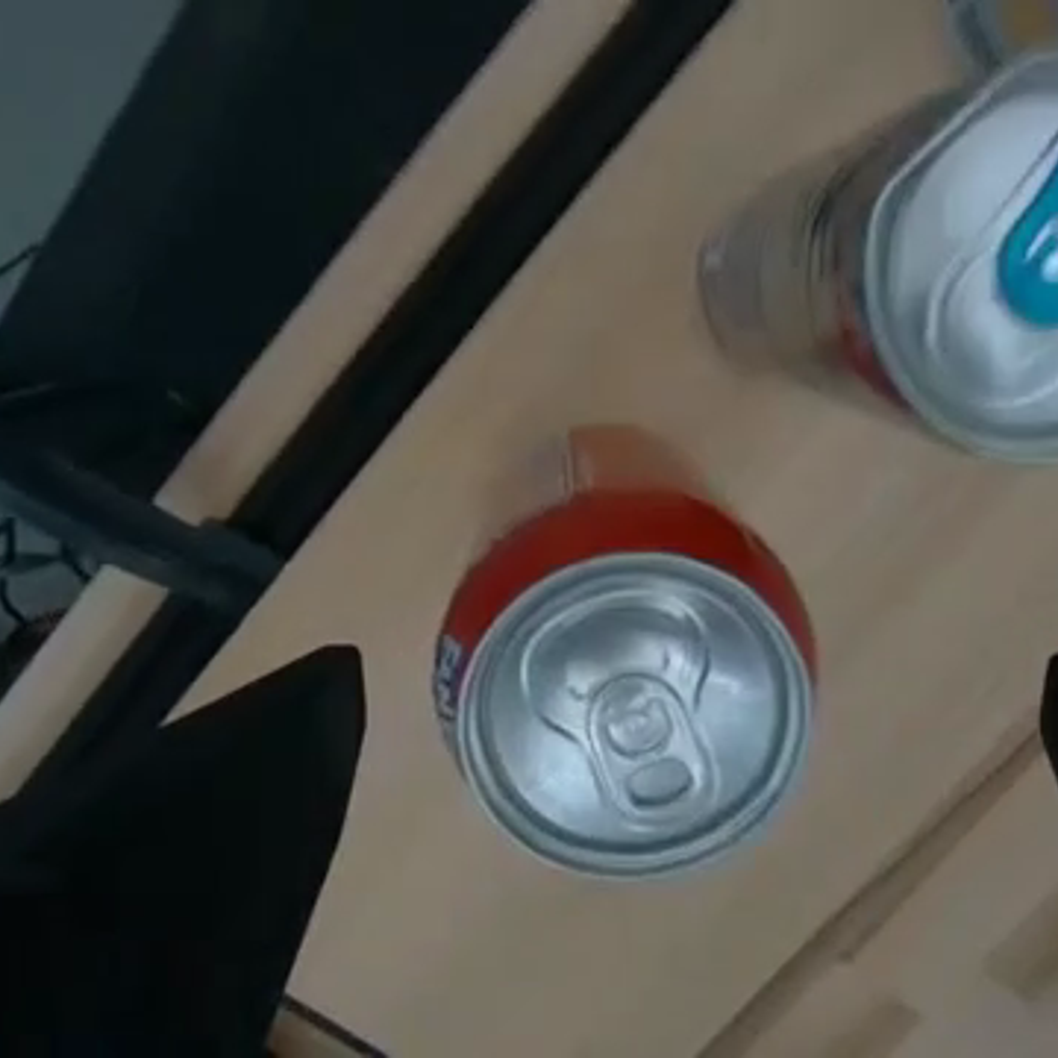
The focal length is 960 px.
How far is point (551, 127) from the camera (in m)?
0.261
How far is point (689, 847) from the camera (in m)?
0.148
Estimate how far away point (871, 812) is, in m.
0.288
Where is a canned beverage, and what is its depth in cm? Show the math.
Position in the image: (627, 636)
Endpoints: (492, 545), (766, 819)
Size in the image = sqrt((766 - 492)**2 + (819 - 545)**2) = 387 px
Actual size ~ 6.1 cm
Distance from the camera = focal length * actual size / size in the image = 960 * 6.1 / 387 = 15.1 cm
